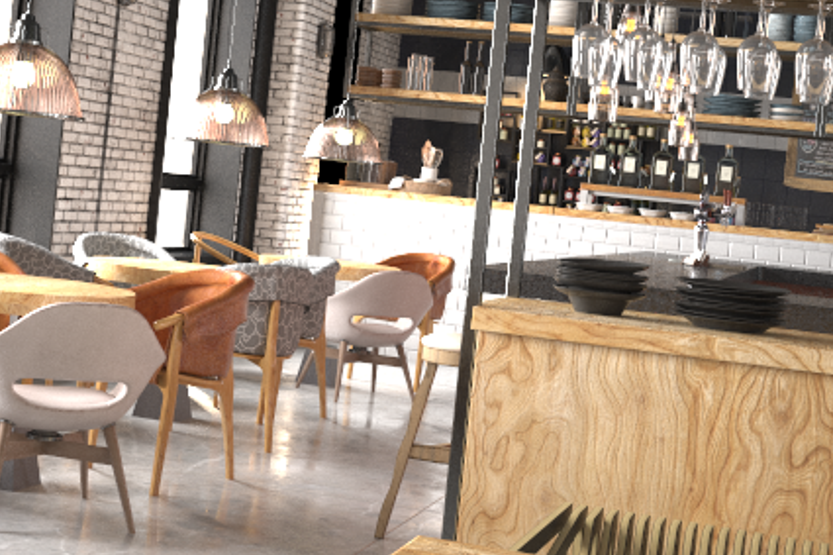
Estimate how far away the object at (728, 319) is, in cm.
468.4
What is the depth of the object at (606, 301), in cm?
481.4
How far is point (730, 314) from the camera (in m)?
4.663
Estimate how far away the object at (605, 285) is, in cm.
481.5
